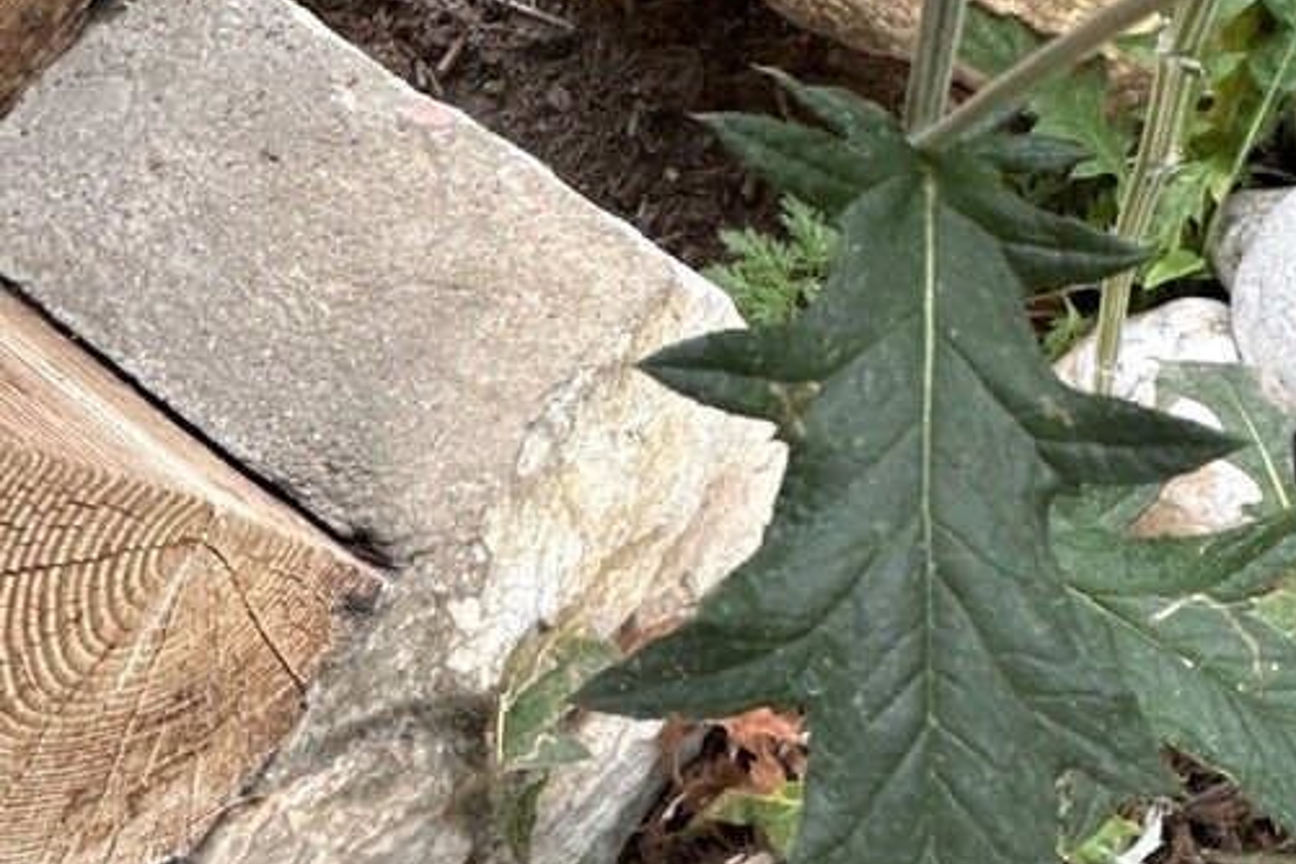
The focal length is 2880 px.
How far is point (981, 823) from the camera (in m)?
0.42
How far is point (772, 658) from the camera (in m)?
0.41
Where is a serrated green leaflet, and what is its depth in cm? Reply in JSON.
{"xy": [919, 632], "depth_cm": 41.6}
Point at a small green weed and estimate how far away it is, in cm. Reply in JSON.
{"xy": [777, 265], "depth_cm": 73.4}
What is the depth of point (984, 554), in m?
0.42
